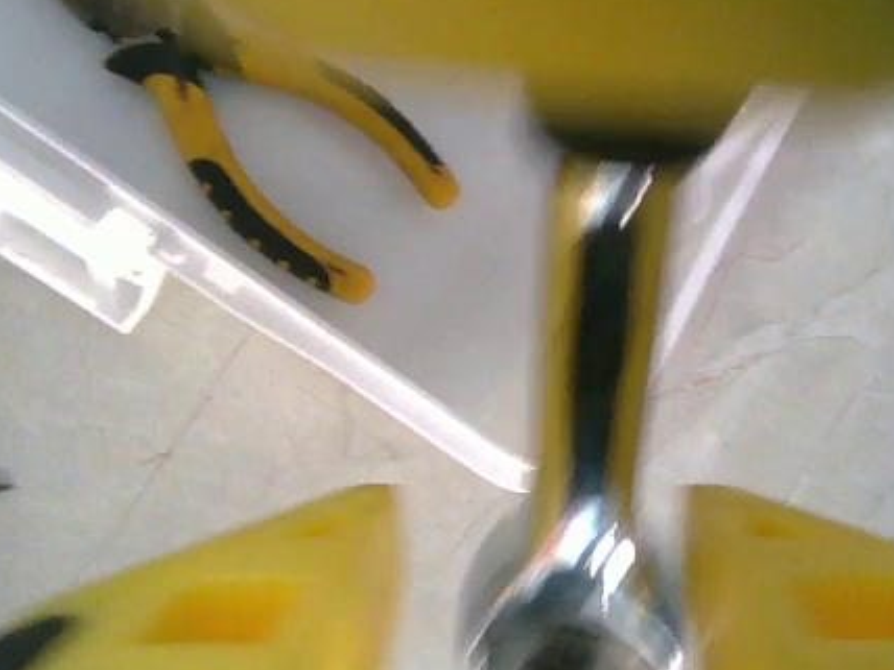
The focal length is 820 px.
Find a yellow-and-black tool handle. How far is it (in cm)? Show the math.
Location: (155, 63)
Edge pixels: (134, 44), (340, 299)
Apparent size = sqrt((340 - 134)**2 + (299 - 44)**2) = 328 px
Physical size ~ 9.1 cm
Depth = focal length * physical size / apparent size = 820 * 9.1 / 328 = 22.8 cm
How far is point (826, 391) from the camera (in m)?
0.297
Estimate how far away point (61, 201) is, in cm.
15.8
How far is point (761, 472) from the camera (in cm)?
28.1
